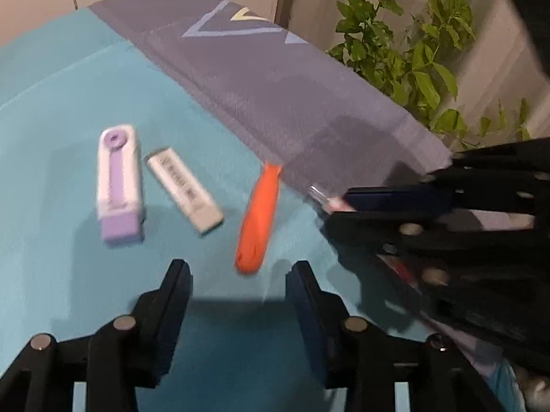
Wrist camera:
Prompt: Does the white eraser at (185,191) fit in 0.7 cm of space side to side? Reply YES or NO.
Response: NO

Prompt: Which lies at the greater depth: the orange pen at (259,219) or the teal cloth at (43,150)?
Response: The teal cloth

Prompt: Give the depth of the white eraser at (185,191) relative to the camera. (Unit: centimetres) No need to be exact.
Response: 15 cm

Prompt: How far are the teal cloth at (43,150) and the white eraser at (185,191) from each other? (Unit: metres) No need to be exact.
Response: 0.12 m

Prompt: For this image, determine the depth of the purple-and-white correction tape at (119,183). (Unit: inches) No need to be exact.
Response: 6 in

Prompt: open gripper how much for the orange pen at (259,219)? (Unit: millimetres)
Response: 15 mm

